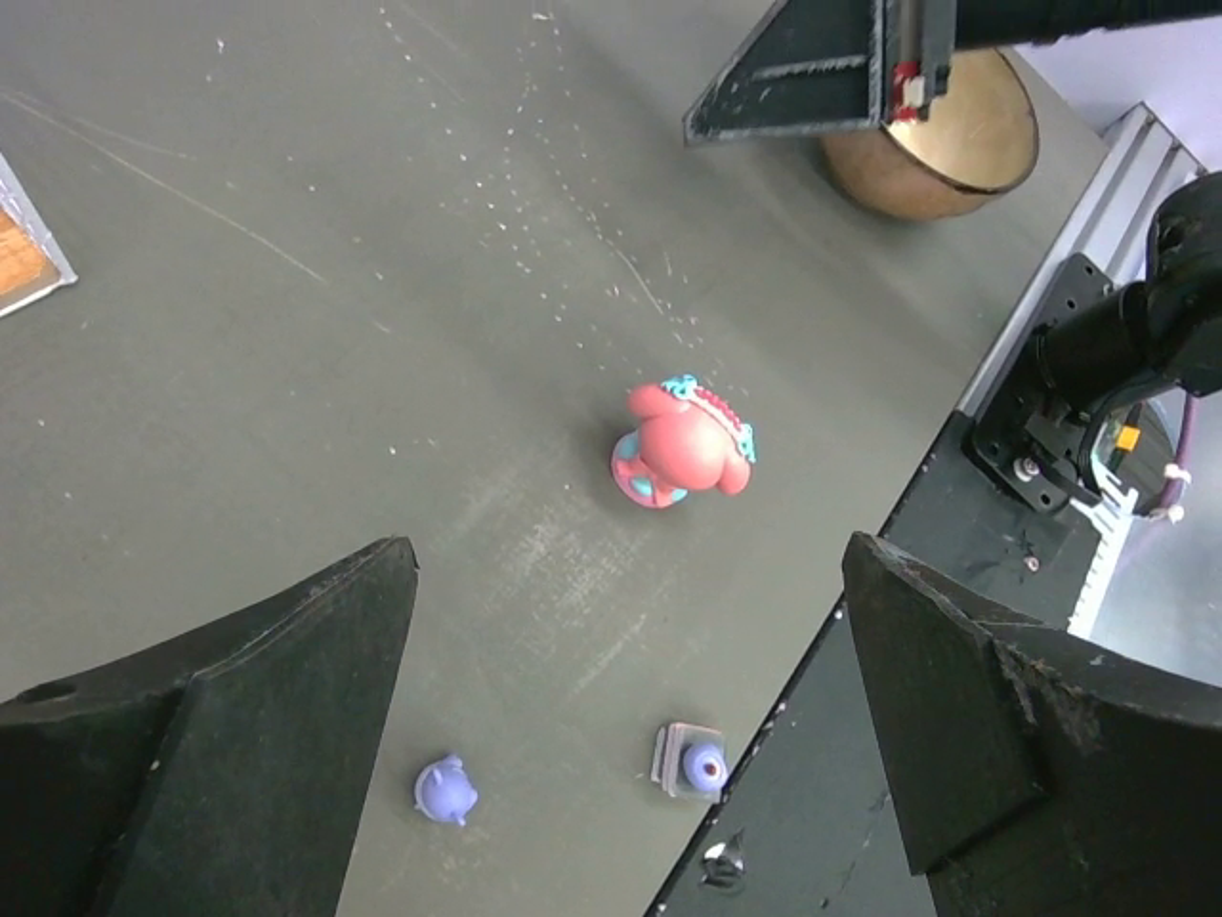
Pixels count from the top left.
How far does the camera sit from the tan bowl in millimetres? Digits only. 430
Give your best guess for how wide the pink figurine is. (Unit: millimetres) Digits only. 44
Looking at this picture, how long is the pink figurine in millimetres? Digits only. 62
Tell me the distance from the camera to the pink figurine. (Unit: millimetres) Digits only. 290
